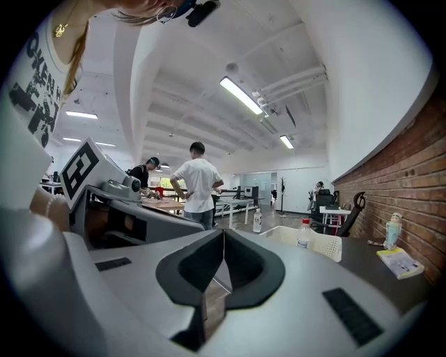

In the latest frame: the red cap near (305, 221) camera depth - 1.3 feet
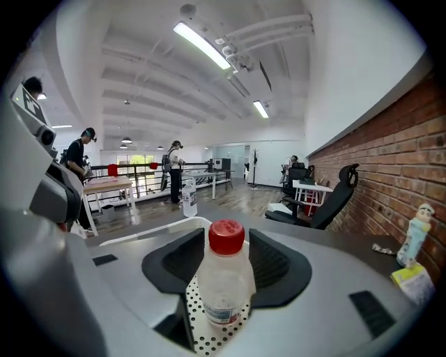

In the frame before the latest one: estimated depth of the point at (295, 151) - 14.6 feet
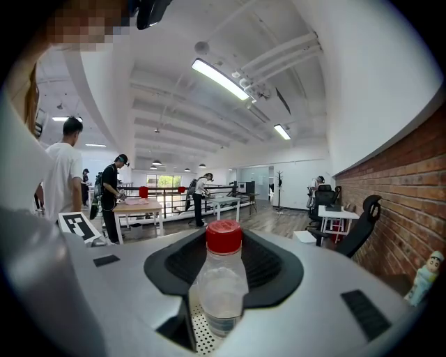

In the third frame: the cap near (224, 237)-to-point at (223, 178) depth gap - 18.2 feet
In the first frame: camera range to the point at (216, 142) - 18.4 feet
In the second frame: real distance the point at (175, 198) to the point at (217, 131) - 14.7 feet
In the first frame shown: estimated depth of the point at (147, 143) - 16.2 feet
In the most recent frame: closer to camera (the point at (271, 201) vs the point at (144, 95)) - The point at (144, 95)
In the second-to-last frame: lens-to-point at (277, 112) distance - 11.6 feet
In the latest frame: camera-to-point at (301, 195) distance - 12.4 feet
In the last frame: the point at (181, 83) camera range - 6.2 feet
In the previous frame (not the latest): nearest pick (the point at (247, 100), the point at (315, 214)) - The point at (315, 214)
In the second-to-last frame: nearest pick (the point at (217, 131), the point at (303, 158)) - The point at (303, 158)
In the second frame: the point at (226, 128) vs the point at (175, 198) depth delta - 9.5 feet
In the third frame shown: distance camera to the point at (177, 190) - 11.4 feet
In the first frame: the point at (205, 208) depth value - 4.1 feet
